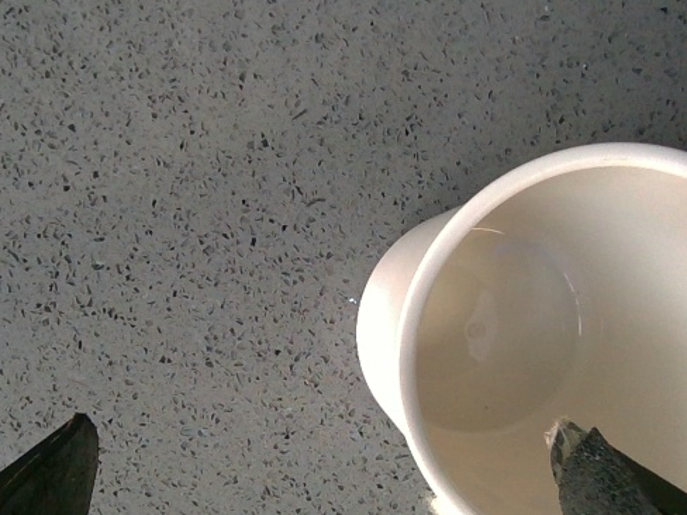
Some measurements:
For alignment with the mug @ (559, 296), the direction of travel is right.
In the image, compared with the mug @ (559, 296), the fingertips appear lower.
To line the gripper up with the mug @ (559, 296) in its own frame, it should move 9.5 cm to the right and 2.4 cm down.
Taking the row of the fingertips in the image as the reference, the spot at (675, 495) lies below it.
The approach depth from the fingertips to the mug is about 10.0 cm.
